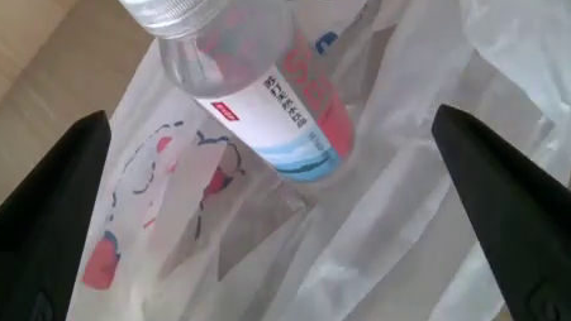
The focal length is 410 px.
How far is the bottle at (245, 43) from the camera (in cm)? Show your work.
Actual size ≈ 5.1 cm
Edge pixels: (193, 96), (286, 3)
Apparent size = √((286 − 193)² + (96 − 3)²) = 132 px
Distance from the camera = focal length × actual size ÷ apparent size = 410 × 5.1 ÷ 132 = 15.8 cm
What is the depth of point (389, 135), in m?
0.268
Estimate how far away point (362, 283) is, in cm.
23.5
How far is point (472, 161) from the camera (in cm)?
10.2
